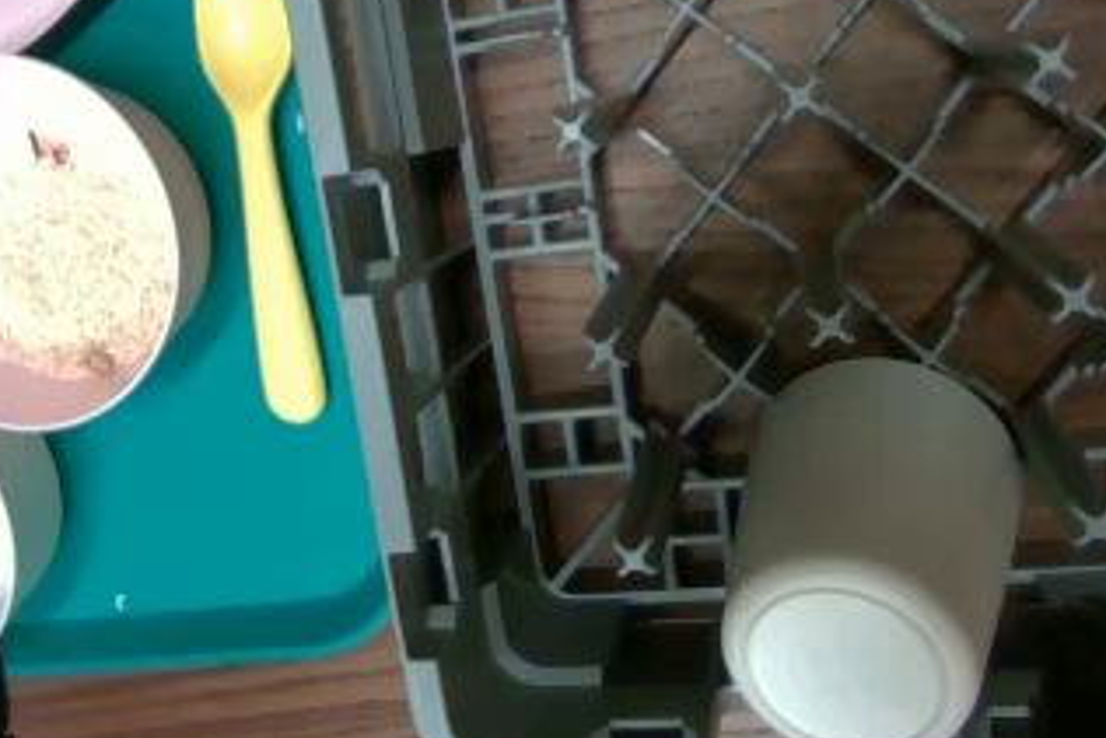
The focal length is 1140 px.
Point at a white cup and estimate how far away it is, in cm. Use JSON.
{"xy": [887, 480], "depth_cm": 26.8}
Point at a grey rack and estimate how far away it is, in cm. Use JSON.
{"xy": [1051, 131], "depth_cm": 31.9}
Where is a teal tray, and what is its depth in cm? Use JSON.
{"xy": [218, 550], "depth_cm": 41.0}
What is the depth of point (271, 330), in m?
0.380
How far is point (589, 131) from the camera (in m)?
0.323
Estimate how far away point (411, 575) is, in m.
0.283
